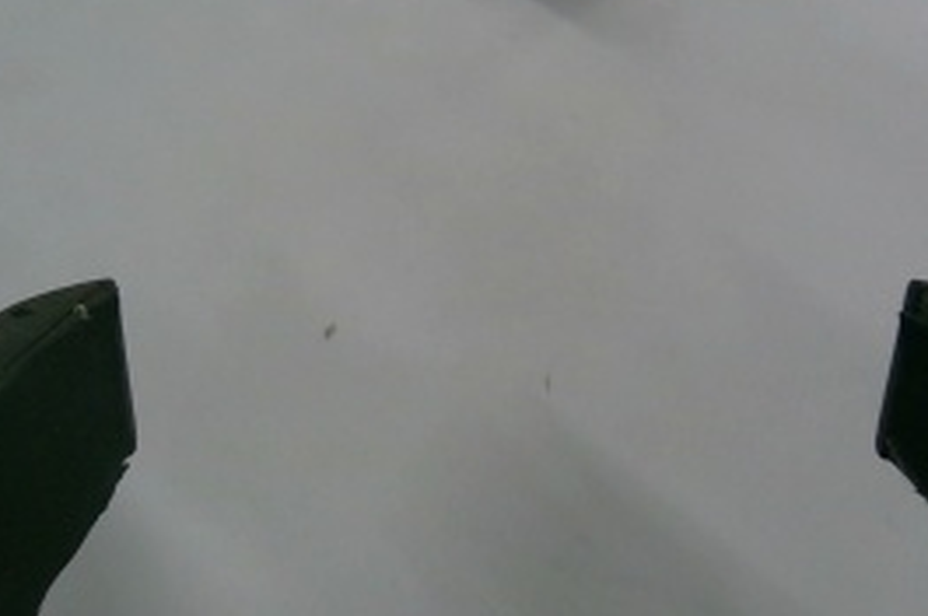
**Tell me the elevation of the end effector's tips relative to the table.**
I'd estimate 1.6 inches.

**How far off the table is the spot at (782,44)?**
Its height is 0.0 inches.

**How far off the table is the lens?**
The camera is at 5.5 inches.

